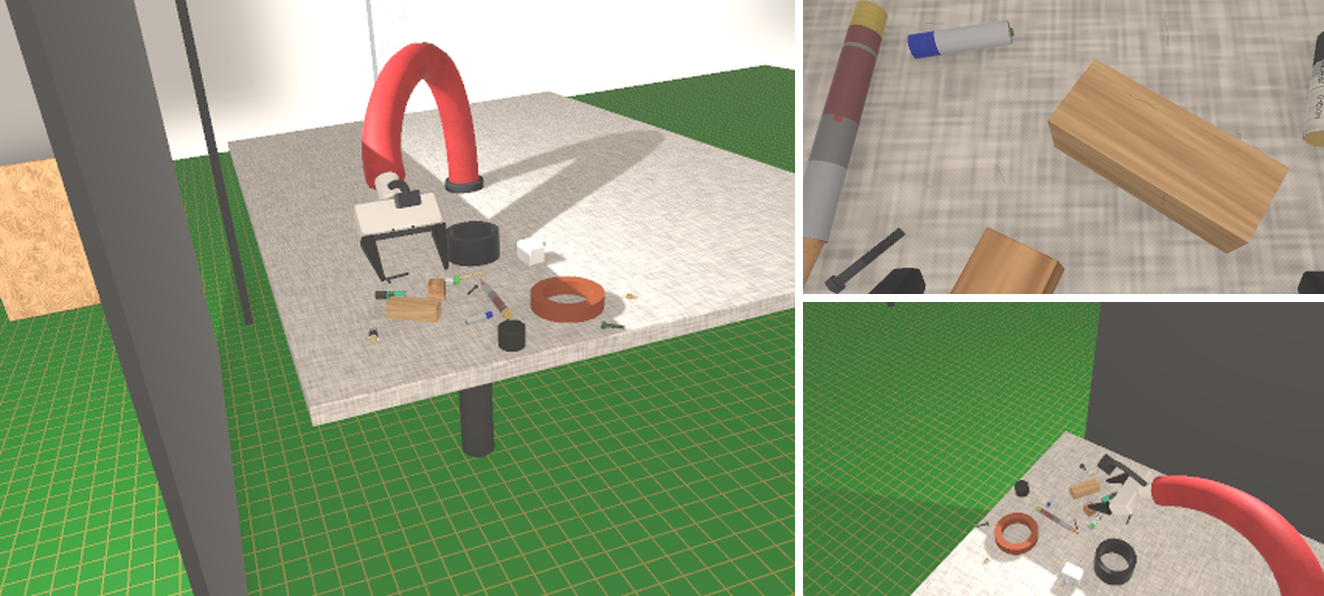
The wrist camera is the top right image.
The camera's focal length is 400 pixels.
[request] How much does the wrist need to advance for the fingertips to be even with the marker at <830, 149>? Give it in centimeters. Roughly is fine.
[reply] 6 centimeters
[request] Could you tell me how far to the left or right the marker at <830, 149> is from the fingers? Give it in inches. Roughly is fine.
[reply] left by 4 inches
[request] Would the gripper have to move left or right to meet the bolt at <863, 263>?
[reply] left
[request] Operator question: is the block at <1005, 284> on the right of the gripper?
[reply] nope
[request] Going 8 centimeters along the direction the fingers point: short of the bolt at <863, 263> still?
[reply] nope
